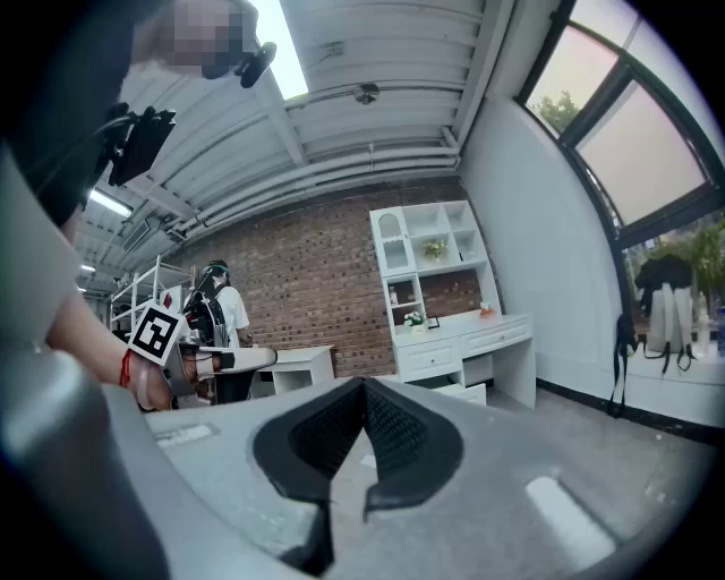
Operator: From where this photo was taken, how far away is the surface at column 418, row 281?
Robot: around 55.3 in
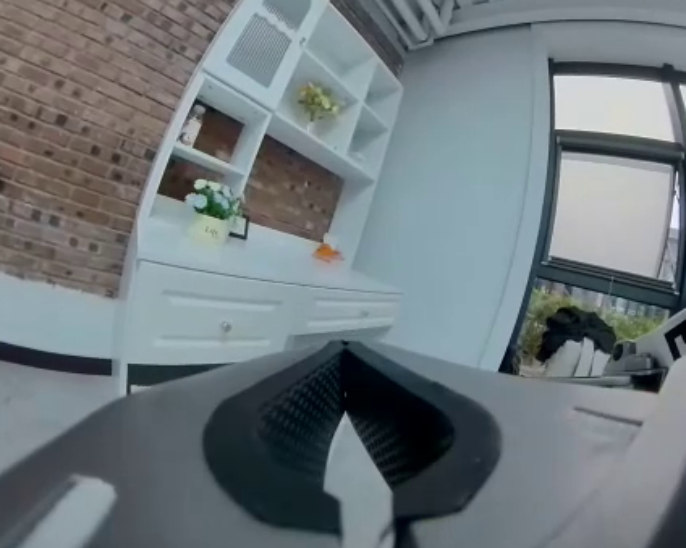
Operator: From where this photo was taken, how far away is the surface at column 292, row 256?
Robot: around 41.1 in
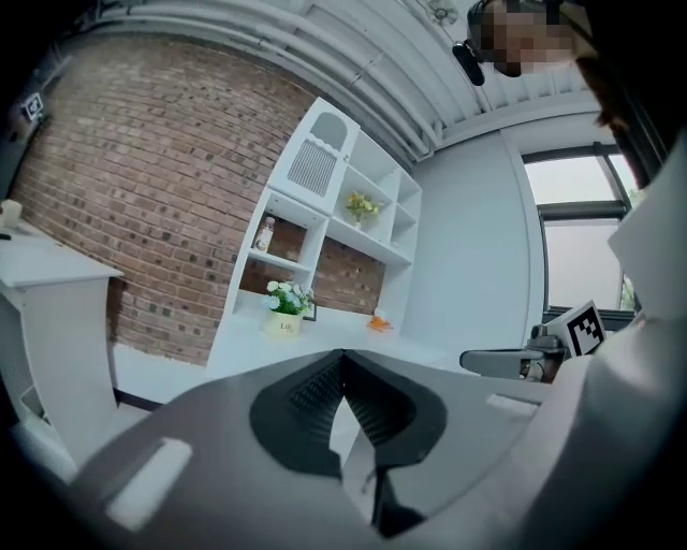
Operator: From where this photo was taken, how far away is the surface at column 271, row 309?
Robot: around 19.4 in
